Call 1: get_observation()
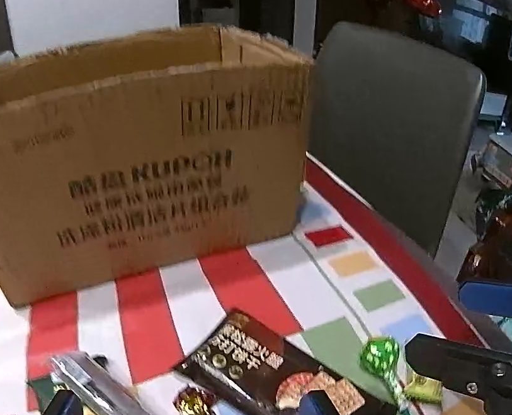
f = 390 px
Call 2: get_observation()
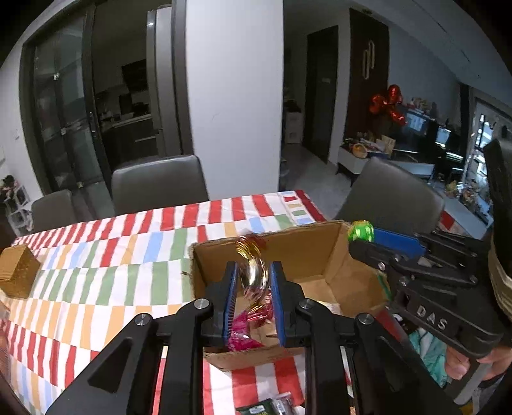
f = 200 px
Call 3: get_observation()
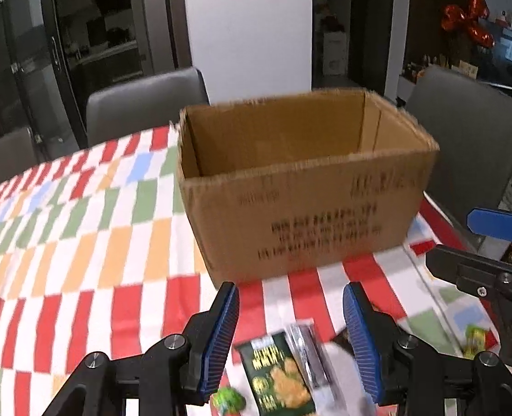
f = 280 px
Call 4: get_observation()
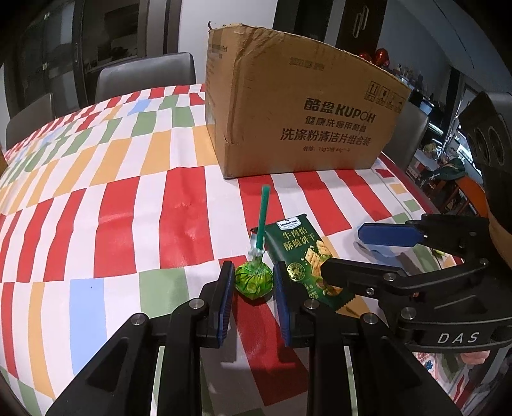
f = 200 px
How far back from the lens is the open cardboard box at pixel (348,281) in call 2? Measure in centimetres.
28.4 cm
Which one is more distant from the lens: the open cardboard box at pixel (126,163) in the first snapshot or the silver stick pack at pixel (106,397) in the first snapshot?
the open cardboard box
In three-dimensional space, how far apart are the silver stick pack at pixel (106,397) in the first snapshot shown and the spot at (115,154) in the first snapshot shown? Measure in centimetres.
13.3 cm
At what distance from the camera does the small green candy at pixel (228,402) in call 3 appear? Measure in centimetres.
19.7 cm
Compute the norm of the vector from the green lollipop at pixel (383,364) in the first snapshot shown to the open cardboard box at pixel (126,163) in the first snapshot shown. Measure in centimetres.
19.4 cm
